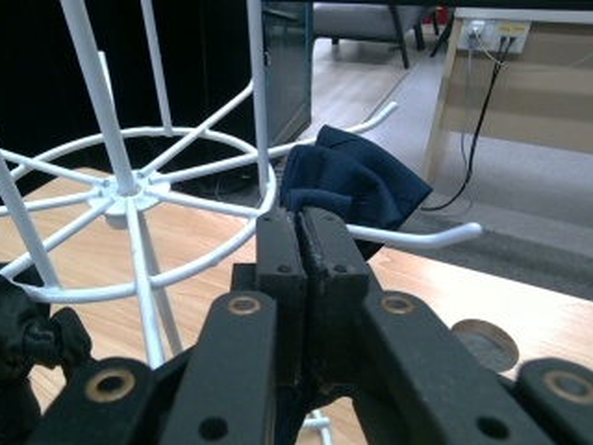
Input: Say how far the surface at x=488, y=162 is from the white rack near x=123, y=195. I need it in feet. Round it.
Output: Around 7 feet, point to point.
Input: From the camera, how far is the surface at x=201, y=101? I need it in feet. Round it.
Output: I'd say 4 feet.
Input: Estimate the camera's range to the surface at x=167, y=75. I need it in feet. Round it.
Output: Its depth is about 4 feet.
